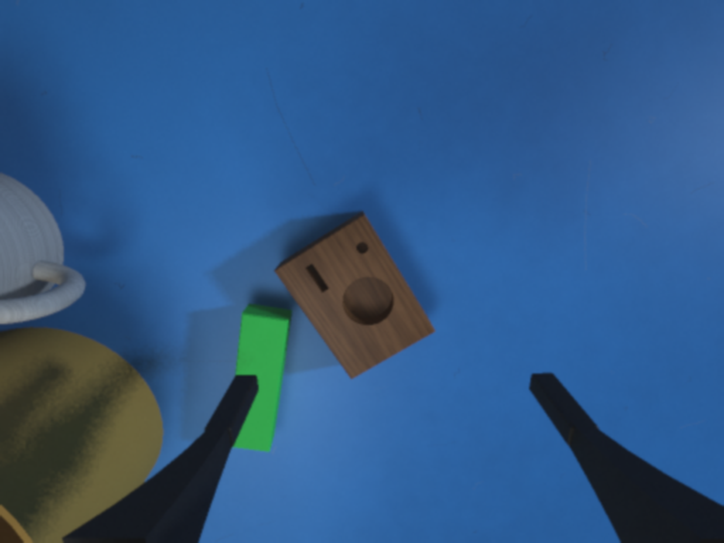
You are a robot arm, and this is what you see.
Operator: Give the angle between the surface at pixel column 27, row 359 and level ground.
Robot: 89 degrees
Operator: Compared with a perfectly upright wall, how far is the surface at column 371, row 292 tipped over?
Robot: 90 degrees
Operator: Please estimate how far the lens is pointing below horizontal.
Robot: 75 degrees
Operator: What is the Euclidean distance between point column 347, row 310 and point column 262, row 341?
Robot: 0.051 meters
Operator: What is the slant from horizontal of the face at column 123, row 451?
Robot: 89 degrees
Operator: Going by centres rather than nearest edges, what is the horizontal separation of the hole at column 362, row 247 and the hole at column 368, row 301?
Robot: 0.030 meters
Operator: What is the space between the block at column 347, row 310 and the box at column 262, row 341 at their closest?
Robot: 0.011 meters
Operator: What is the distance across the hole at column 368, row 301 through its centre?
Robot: 0.028 meters
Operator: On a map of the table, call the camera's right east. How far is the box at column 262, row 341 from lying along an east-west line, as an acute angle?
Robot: 80 degrees
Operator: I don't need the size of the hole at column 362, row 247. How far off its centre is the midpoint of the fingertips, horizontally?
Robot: 0.044 meters
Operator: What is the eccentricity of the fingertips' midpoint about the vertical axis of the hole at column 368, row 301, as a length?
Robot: 0.015 meters
